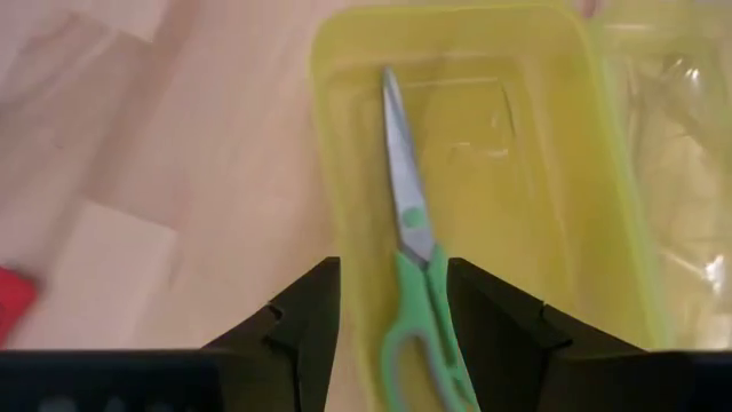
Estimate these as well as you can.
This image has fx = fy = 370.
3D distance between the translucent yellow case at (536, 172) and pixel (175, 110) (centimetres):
18.9
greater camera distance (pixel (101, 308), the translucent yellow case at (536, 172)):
translucent yellow case at (536, 172)
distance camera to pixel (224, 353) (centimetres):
3.6
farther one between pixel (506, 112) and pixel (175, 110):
pixel (506, 112)
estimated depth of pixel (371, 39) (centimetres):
17.7
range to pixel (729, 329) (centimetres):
22.1
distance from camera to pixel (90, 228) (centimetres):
16.0
